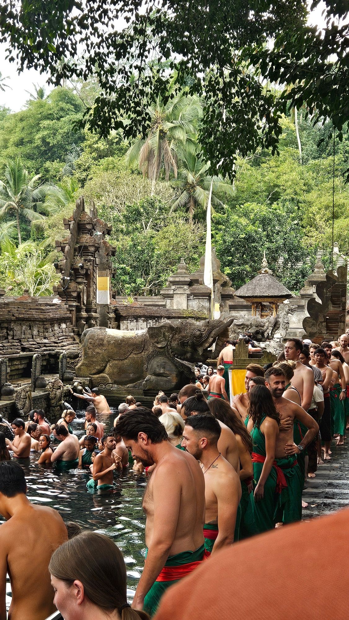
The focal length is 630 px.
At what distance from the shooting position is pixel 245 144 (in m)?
11.0

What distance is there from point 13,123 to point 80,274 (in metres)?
40.5

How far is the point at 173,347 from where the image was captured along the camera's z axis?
65.4 ft

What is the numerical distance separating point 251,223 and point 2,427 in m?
29.9

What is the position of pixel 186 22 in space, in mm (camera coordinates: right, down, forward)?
(178, -4412, 9688)

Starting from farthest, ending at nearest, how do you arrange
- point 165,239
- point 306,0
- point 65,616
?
point 165,239 → point 306,0 → point 65,616

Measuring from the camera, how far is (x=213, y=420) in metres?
4.07

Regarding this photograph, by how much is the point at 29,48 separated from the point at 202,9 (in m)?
2.69

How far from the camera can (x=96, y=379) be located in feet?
67.5

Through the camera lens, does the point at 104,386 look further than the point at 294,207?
No

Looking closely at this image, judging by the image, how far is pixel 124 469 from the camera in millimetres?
11117

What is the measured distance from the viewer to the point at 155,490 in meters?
3.50

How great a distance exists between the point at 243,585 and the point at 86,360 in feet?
67.1

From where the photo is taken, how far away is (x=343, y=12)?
7.18 m

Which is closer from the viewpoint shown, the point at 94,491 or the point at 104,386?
the point at 94,491

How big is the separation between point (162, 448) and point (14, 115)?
63684 mm

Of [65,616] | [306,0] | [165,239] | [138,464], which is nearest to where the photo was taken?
[65,616]

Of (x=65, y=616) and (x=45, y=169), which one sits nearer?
(x=65, y=616)

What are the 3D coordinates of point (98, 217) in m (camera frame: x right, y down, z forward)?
(-4.74, -5.77, 39.34)

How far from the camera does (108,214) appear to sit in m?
40.1

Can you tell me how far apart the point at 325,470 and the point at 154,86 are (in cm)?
696

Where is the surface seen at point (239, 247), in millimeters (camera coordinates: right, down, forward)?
(4182, -4043, 40656)

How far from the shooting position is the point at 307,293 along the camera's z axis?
102 feet
